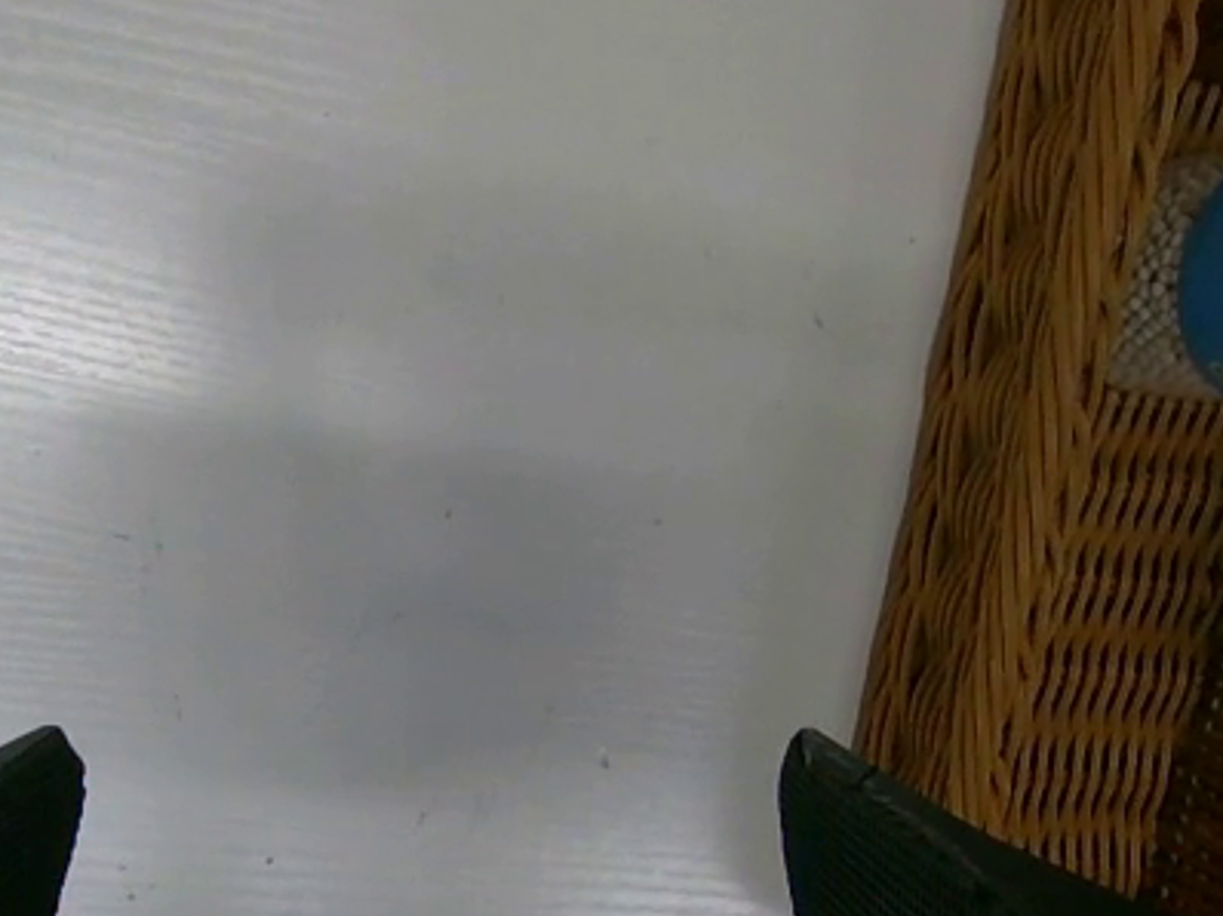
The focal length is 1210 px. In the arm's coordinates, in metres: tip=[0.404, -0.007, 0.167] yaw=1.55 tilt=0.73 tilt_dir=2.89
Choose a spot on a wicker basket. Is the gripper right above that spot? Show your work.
Wicker basket: pixel (1169, 613)
Where the gripper would land: (328, 569)
Gap right in the picture ~ 0.232 m
Gap up in the picture ~ -0.016 m
Picture right, in the arm's axes = (cos(yaw), sin(yaw)) = (cos(1.55), sin(1.55)) = (0.021, 1.000)
Picture up, in the arm's axes = (-sin(yaw), cos(yaw)) = (-1.000, 0.021)
Move = gap right * picture right + gap up * picture up = 0.232 * (0.021, 1.000) + (-0.016) * (-1.000, 0.021) = (0.021, 0.232) m
Goal = tip + move = (0.404, -0.007) + (0.021, 0.232) = (0.425, 0.225) m
Distance to move = sqrt(0.021**2 + 0.232**2) = 0.233 m
Lined up (within 0.02 m)? 0.233 >= 0.02, so no
